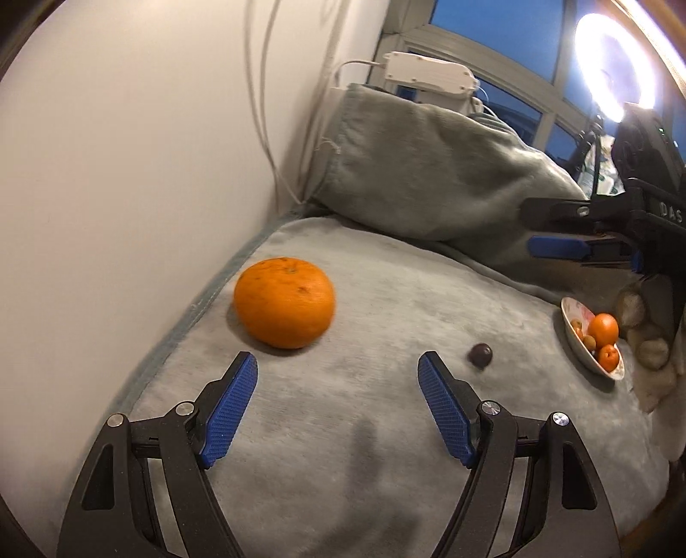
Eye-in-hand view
**Which would a vertical shutter slit moving right-to-left across the frame expose last, the large orange at (284, 299) or the small dark fruit at (479, 355)?
A. the small dark fruit B. the large orange**
B

**After exchanging the two side halves of this picture, would the left half contain the small dark fruit at (479, 355)?
A. yes B. no**
A

